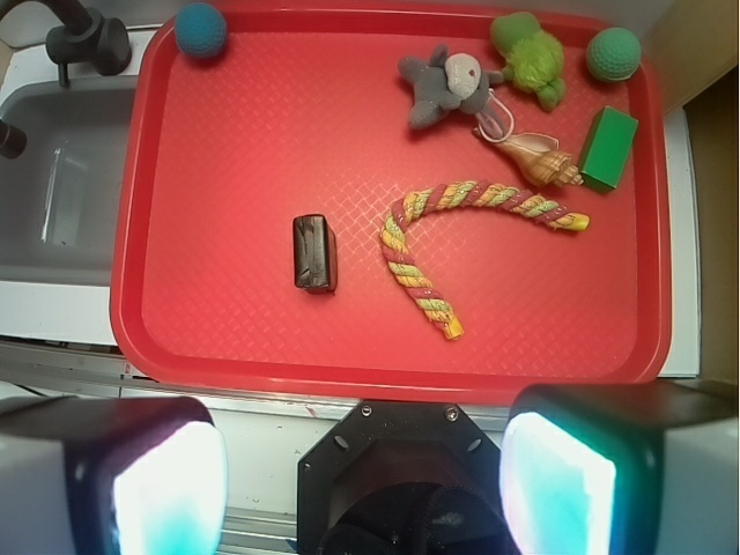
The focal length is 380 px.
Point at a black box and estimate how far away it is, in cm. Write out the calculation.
Position in the image: (313, 251)
Edges: (314, 214), (316, 293)
Span in the image = √((316 − 314)² + (293 − 214)²) = 79 px
Real span ≈ 5.2 cm
Distance from the camera = focal length × real span ÷ span in the image = 380 × 5.2 ÷ 79 = 25.0 cm
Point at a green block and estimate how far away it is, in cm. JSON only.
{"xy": [608, 148], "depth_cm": 27.9}
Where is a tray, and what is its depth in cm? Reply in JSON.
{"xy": [208, 139], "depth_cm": 30.7}
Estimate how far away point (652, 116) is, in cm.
28.1
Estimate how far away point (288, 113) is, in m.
0.306
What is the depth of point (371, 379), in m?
0.277
